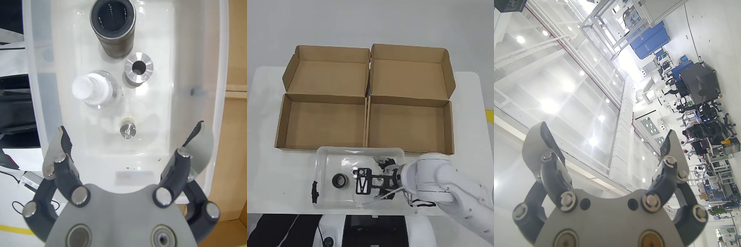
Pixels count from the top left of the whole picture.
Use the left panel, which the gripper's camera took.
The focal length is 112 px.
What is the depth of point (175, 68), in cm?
18.8
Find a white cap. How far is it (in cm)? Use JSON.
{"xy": [93, 90], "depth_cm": 7.2}
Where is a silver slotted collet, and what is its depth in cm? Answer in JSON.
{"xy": [138, 70], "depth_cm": 15.8}
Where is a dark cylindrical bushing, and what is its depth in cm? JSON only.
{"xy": [112, 28], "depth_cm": 15.2}
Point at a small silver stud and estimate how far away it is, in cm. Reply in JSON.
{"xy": [127, 130], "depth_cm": 17.6}
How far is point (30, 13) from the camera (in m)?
0.10
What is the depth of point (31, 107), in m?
0.52
